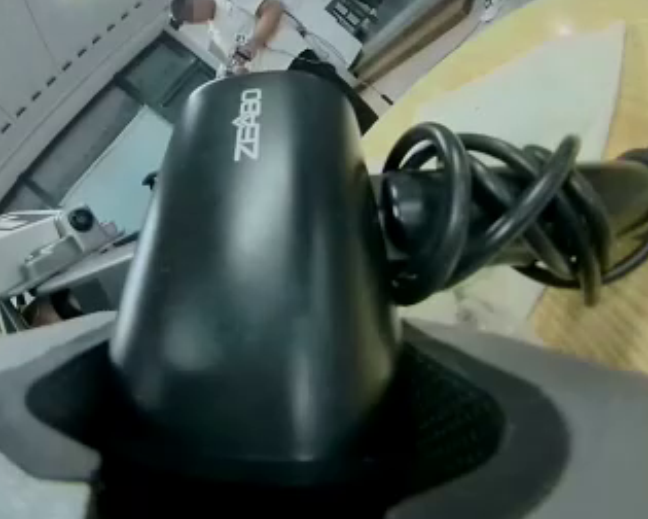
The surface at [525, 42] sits 11 inches from the camera.
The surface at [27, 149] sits 92 inches from the camera.
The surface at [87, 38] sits 84 inches from the camera.
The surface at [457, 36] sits 85 inches from the camera.
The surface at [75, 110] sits 101 inches from the camera.
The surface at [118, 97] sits 115 inches from the camera.
